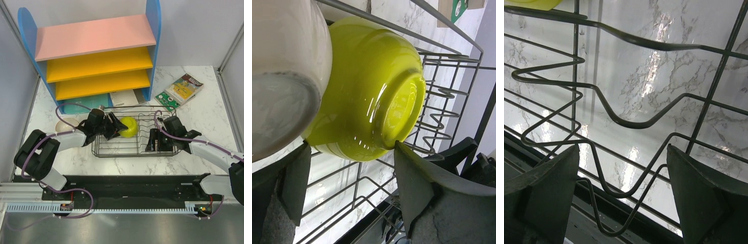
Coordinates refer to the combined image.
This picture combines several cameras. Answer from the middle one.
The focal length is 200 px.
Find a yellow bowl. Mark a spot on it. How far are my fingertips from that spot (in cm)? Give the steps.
Where the fingertips would meet: pixel (351, 147), depth ≈ 14.9 cm
Yellow bowl: pixel (371, 86), depth ≈ 10.0 cm
Forward = object depth - fingertip depth = 10.0 - 14.9 = -4.9 cm
Right of the fingertips ≈ 1.1 cm
Down from the fingertips ≈ -3.7 cm
Total distance = sqrt(forward^2 + right^2 + down^2) = sqrt((-4.9)^2 + 1.1^2 + (-3.7)^2) = 6.2 cm
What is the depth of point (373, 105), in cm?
10.2
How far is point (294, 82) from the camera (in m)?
0.063
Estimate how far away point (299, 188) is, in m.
0.115
